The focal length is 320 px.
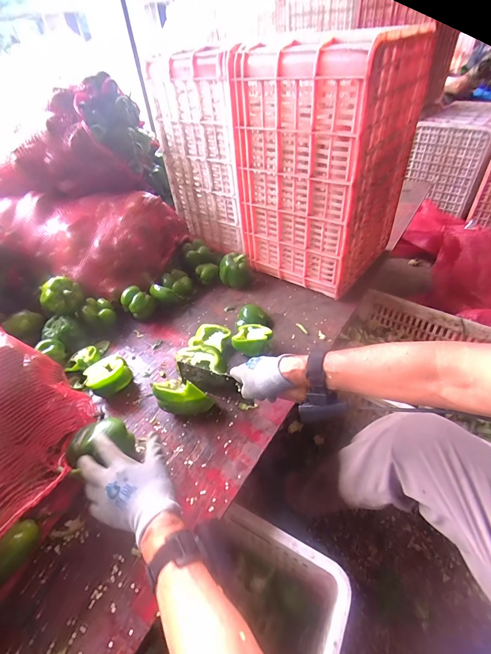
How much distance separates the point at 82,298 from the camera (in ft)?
2.503

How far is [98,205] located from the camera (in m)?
0.877

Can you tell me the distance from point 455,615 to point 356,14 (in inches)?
95.07

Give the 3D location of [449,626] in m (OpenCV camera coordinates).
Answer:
(0.405, 0.593, 0.632)

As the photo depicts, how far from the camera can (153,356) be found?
72.9cm

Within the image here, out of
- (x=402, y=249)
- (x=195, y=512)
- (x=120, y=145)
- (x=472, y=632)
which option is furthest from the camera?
(x=402, y=249)

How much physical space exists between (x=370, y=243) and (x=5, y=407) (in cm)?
85.7

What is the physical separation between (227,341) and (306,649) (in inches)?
23.10

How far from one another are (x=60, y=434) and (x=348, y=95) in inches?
31.68

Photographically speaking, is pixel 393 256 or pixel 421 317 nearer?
pixel 421 317

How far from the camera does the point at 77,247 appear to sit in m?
0.812

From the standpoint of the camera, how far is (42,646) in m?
0.380

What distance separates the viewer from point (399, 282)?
1456 millimetres

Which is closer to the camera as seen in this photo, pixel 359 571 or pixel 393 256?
pixel 359 571

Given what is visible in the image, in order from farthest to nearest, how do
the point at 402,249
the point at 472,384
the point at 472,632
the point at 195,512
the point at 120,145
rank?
the point at 402,249
the point at 120,145
the point at 472,632
the point at 195,512
the point at 472,384

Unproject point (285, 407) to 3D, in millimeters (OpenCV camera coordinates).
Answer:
(75, 150, 592)

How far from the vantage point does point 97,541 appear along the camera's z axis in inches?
18.11

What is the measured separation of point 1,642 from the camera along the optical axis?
384 millimetres

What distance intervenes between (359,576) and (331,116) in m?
0.999

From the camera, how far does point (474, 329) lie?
857 mm

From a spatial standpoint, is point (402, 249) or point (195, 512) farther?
point (402, 249)

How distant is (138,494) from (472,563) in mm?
495

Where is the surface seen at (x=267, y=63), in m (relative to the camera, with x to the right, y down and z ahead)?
(0.045, -0.543, 0.658)
